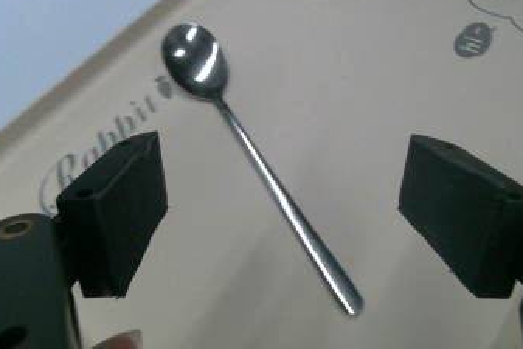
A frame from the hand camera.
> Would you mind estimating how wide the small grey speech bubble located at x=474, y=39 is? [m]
roughly 0.02 m
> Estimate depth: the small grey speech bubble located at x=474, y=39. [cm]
roughly 20 cm
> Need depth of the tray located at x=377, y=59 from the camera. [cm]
roughly 20 cm
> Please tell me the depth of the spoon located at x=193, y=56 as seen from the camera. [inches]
roughly 8 in
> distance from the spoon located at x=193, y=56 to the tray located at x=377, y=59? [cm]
roughly 11 cm
